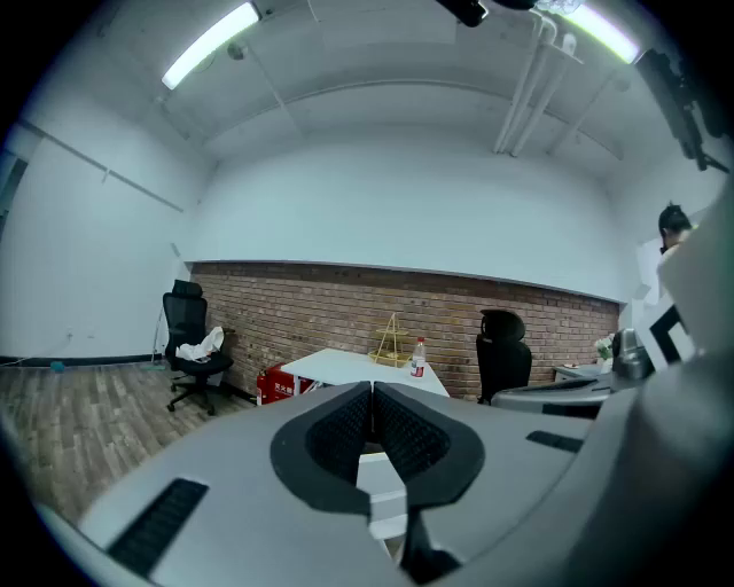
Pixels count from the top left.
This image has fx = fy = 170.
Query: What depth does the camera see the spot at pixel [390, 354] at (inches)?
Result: About 44.6 in.
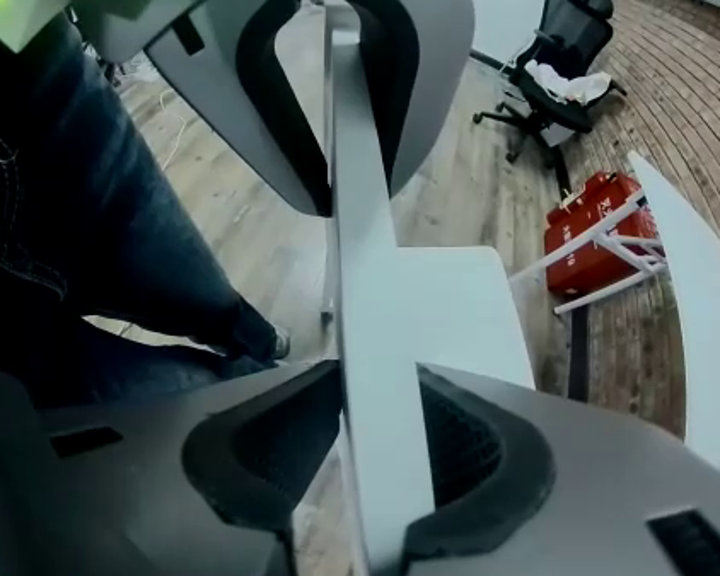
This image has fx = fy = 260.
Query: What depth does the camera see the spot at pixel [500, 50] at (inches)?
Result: About 63.1 in.
